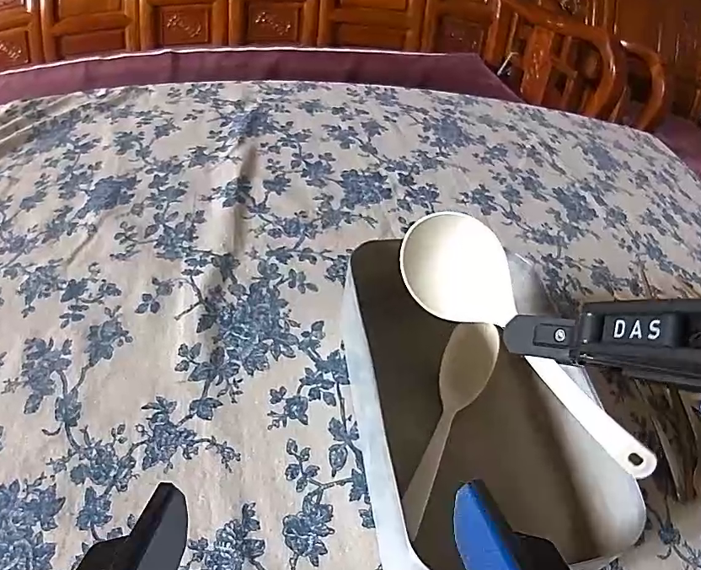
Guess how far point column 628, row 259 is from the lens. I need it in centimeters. Approx. 45 centimeters.
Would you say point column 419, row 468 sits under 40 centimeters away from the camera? Yes.
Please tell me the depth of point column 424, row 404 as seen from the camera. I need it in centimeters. Approx. 29 centimeters.
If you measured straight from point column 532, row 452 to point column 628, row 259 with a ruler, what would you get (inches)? Approx. 11 inches.
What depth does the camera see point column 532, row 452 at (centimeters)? Approx. 28 centimeters.
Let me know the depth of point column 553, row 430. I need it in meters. Approx. 0.29 meters.
